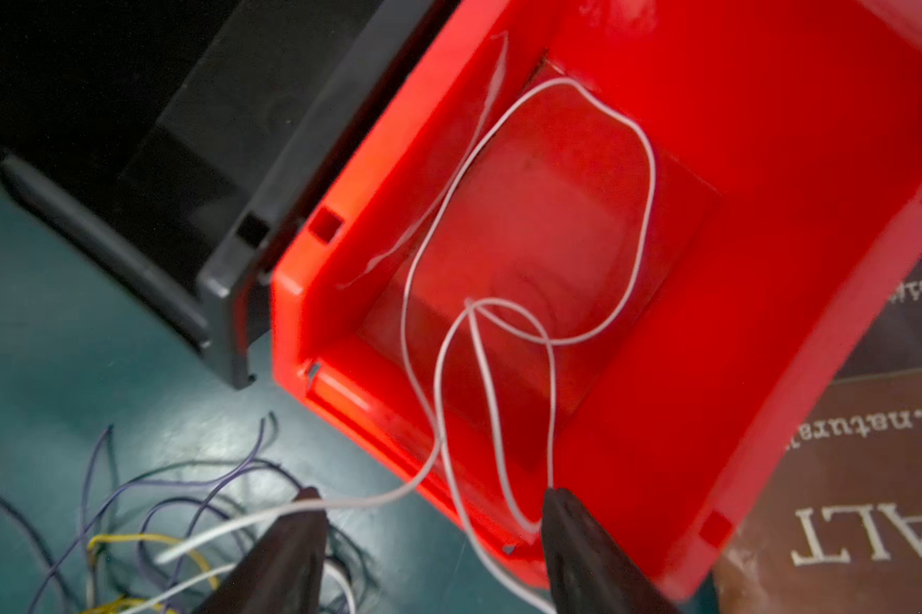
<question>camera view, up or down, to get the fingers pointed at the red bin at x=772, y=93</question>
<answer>Up.</answer>
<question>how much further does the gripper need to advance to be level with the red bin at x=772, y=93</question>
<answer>~3.0 in.</answer>
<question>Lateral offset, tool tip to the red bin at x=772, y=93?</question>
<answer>4.6 in to the right.</answer>
